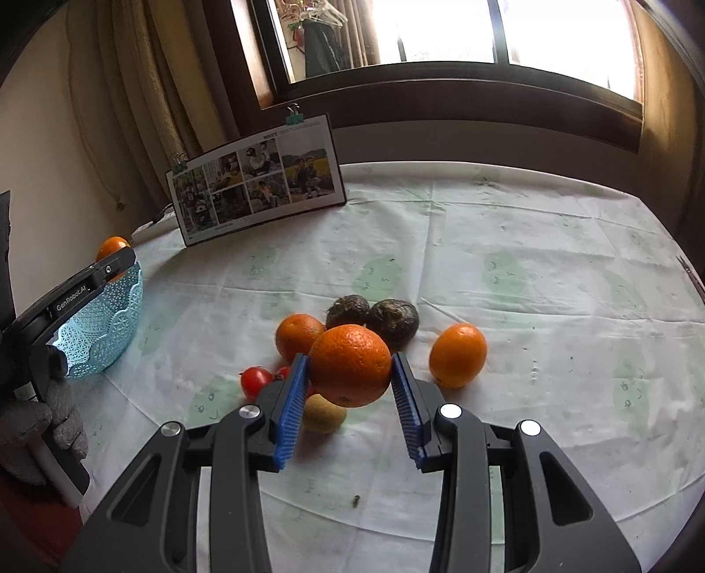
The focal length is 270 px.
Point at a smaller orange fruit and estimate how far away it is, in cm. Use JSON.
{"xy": [300, 336], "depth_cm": 18.8}
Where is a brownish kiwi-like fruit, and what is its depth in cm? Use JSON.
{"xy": [324, 417], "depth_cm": 14.8}
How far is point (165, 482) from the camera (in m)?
0.041
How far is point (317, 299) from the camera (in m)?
0.252
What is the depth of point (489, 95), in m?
0.472
